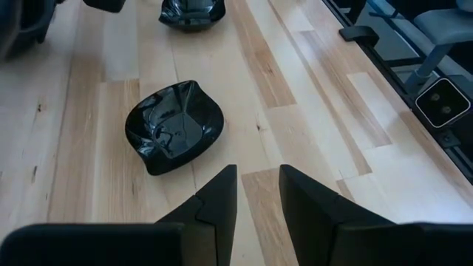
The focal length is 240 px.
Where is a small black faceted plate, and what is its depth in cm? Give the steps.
Pixel: (174, 121)
Endpoints: (136, 150), (213, 100)
Size in the image = sqrt((213 - 136)**2 + (150 - 100)**2) = 92 px
True size ~ 8.8 cm
Distance = focal length * true size / size in the image = 240 * 8.8 / 92 = 23.0 cm
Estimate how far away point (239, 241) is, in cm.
19.5
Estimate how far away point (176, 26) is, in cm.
32.7
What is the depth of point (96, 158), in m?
0.225
